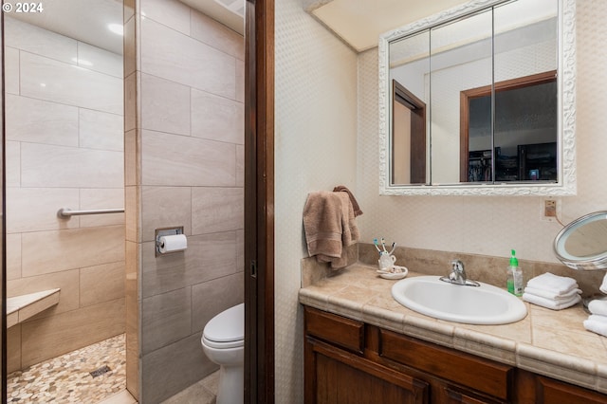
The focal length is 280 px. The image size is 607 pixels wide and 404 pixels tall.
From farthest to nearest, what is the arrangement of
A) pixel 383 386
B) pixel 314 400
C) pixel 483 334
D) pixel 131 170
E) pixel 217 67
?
pixel 217 67 > pixel 131 170 > pixel 314 400 > pixel 383 386 > pixel 483 334

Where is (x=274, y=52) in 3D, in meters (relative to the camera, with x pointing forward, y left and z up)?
(1.18, 0.12, 0.63)

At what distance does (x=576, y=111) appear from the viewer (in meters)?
1.13

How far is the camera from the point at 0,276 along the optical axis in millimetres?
628

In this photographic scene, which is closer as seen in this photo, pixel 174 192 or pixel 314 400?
pixel 314 400

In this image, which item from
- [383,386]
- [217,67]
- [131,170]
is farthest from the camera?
[217,67]

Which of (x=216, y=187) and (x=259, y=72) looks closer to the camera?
(x=259, y=72)

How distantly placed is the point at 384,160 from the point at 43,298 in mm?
2384

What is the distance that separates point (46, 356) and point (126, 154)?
1629 mm

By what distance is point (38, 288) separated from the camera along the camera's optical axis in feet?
6.37

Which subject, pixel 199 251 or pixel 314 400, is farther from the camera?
pixel 199 251

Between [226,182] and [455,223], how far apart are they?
1.47 metres

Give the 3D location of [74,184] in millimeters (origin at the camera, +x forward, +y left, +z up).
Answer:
(2094, 1706, 131)

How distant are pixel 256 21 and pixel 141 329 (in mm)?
1673

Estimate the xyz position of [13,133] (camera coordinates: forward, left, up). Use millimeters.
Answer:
(1831, 1887, 448)

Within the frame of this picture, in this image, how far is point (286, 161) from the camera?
125cm

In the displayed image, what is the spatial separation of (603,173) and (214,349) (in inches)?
75.1

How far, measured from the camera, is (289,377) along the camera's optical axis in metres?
1.26

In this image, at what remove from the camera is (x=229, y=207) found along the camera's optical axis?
2.04m

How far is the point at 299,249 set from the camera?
52.0 inches

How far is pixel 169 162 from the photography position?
66.0 inches

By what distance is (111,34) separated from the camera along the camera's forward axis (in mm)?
2039

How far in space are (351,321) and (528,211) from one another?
927 millimetres
